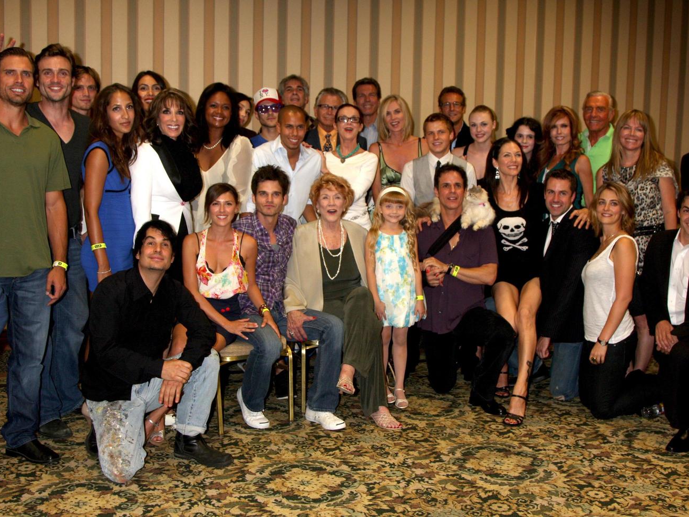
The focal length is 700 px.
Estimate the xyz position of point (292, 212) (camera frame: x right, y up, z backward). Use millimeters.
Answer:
(-313, 277, -4199)

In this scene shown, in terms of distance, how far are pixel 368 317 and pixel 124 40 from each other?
12.3 ft

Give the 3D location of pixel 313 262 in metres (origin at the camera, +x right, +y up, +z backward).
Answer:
(-0.16, -0.02, -3.71)

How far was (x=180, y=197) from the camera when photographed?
3560mm

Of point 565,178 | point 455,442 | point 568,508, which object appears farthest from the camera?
point 565,178

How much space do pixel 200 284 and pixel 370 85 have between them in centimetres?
233

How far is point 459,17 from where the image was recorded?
6.70 m

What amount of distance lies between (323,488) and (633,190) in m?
2.60

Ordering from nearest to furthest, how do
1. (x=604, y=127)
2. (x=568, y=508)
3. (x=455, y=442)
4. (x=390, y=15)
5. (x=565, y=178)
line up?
1. (x=568, y=508)
2. (x=455, y=442)
3. (x=565, y=178)
4. (x=604, y=127)
5. (x=390, y=15)

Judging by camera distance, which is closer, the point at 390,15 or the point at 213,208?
the point at 213,208

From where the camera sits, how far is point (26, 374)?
9.60 feet

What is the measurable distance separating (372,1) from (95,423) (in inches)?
193

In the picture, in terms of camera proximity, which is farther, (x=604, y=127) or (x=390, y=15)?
(x=390, y=15)

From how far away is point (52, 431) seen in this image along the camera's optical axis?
3.25m

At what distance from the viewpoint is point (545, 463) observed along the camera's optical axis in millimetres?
3022

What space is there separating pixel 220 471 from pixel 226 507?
347mm

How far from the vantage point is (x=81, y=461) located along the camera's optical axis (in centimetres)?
299

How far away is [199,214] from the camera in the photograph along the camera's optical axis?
13.6 ft

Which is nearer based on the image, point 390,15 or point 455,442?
point 455,442

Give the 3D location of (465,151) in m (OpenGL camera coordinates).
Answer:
(0.81, 0.71, -4.66)

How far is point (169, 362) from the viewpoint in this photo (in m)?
2.86

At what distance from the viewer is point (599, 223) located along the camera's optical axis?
3833mm

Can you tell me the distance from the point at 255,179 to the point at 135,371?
1293 millimetres
